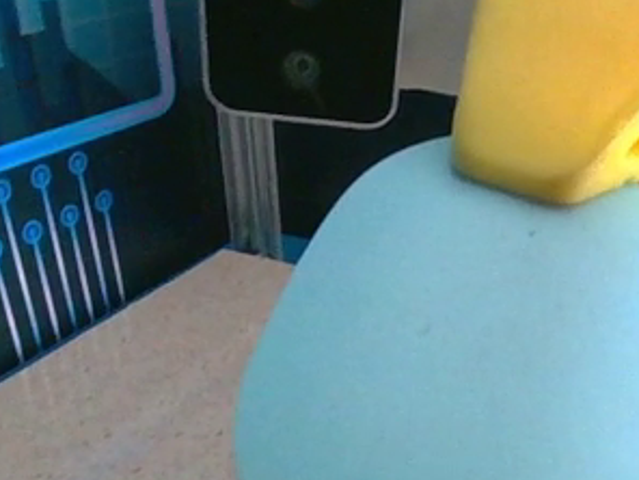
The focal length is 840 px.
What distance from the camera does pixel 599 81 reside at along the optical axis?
8.7 cm

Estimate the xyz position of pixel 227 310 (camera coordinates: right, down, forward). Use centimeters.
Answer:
(-7.6, 6.0, 72.5)

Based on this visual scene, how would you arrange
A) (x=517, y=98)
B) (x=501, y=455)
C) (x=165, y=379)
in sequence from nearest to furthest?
(x=501, y=455)
(x=517, y=98)
(x=165, y=379)

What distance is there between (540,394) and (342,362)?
0.059ft

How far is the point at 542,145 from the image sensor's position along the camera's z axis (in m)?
0.088

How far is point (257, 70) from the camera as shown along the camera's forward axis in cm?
18.3

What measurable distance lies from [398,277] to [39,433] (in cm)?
54.8

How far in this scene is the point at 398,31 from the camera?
172 millimetres

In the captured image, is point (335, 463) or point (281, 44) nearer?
point (335, 463)

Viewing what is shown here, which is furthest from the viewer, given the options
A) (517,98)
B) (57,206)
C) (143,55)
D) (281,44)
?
(143,55)

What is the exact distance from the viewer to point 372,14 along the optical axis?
0.559 feet

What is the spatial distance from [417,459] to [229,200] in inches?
31.91

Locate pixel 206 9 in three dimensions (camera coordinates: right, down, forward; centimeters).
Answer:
(-2.3, -4.7, 17.9)

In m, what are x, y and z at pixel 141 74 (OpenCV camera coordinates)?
(-0.149, -0.140, 0.750)

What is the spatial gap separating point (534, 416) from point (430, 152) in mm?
36

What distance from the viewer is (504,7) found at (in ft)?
0.305

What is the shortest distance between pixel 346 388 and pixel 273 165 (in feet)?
2.589

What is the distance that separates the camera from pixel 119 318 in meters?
0.726

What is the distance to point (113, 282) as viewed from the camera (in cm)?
75.9

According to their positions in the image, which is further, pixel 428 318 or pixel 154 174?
pixel 154 174

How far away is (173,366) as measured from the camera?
0.648 m

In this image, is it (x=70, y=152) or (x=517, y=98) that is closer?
(x=517, y=98)
